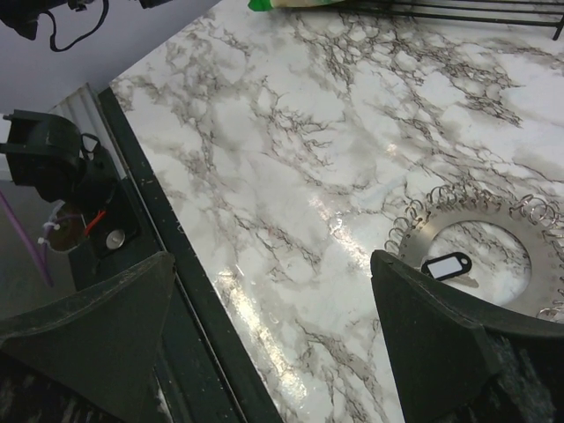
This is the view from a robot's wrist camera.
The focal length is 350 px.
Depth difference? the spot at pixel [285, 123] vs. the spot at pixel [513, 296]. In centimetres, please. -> My estimate is 16.5 centimetres.
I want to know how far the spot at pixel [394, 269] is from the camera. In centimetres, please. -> The spot at pixel [394, 269] sits about 11.7 centimetres away.
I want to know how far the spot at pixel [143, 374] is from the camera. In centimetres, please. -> It's about 11.6 centimetres away.
